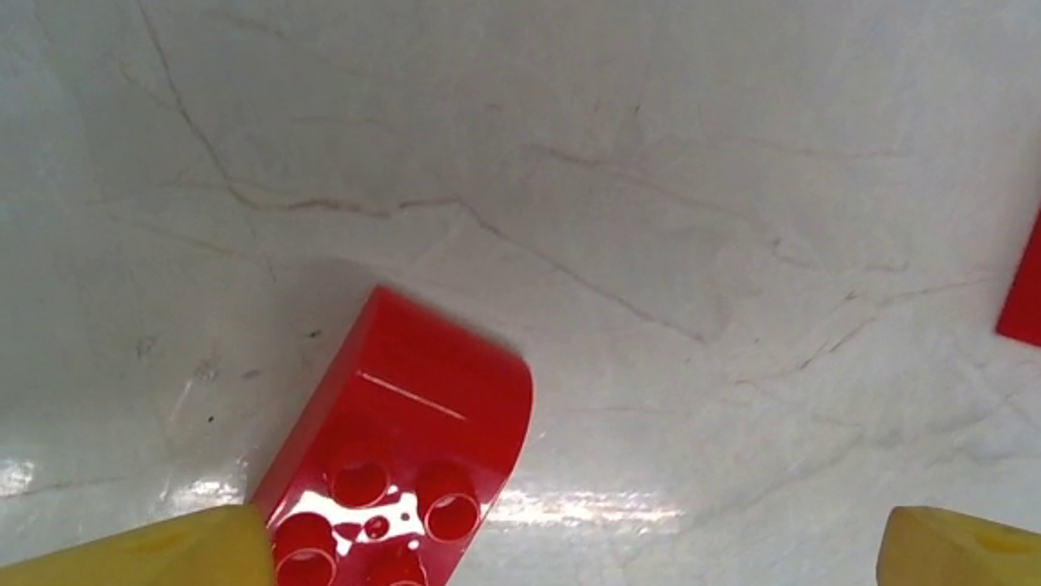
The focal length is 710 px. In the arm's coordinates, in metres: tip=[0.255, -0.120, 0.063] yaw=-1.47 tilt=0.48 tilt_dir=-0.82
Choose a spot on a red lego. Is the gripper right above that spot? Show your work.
Red lego: at (396, 488)
Where the gripper would land: (510, 462)
Error right in the picture ≈ -0.018 m
Error up in the picture ≈ -0.001 m
Picture right, in the arm's axes = (cos(yaw), sin(yaw)) = (cos(-1.47), sin(-1.47)) = (0.101, -0.995)
Picture up, in the arm's axes = (-sin(yaw), cos(yaw)) = (0.995, 0.101)
Move = error right * picture right + error up * picture up = -0.018 * (0.101, -0.995) + (-0.001) * (0.995, 0.101) = (-0.003, 0.018) m
New position = tip + move = (0.255, -0.120) + (-0.003, 0.018) = (0.252, -0.102) m
Length of the move = sqrt((-0.003)^2 + 0.018^2) = 0.018 m
Lined up (within 0.02 m)? 0.018 < 0.02, so yes
